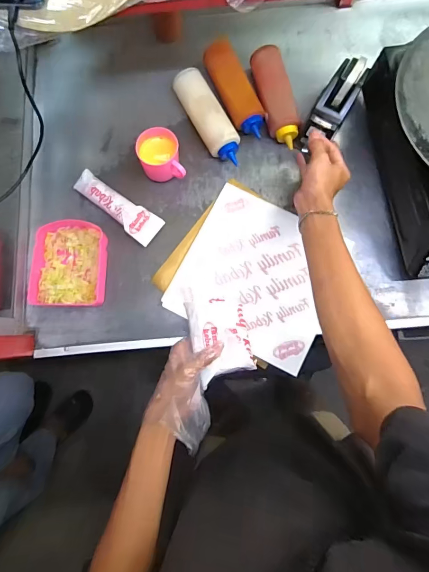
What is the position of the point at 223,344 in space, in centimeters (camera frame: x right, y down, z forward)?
(1.0, 8.0, 52.7)

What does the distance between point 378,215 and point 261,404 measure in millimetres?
1030

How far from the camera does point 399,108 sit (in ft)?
1.682

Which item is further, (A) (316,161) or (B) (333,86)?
(B) (333,86)

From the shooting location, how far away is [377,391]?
1.381 ft

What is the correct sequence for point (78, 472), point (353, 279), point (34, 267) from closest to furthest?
point (353, 279), point (34, 267), point (78, 472)

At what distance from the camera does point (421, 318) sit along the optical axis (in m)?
0.664

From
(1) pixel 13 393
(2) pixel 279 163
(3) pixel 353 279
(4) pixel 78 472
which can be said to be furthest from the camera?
(4) pixel 78 472

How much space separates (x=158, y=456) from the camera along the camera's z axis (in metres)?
0.497

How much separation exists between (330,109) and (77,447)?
1.406 meters

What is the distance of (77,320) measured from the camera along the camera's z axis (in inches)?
24.13

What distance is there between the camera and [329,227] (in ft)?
1.660

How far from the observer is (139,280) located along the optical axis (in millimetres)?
632

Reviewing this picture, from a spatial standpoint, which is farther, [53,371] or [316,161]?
[53,371]

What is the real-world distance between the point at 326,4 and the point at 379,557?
0.918m

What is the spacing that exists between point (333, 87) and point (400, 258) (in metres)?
0.321

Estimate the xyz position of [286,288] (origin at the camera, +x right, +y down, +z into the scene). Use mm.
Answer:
(121, 1, 632)

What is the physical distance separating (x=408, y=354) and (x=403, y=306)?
1.139 metres

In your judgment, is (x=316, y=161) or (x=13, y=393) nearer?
(x=316, y=161)

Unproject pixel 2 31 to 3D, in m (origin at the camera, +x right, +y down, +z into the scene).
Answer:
(-0.274, -0.328, 0.398)

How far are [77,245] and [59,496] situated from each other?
1099 millimetres

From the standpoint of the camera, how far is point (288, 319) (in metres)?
0.627

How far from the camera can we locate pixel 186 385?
1.677 ft
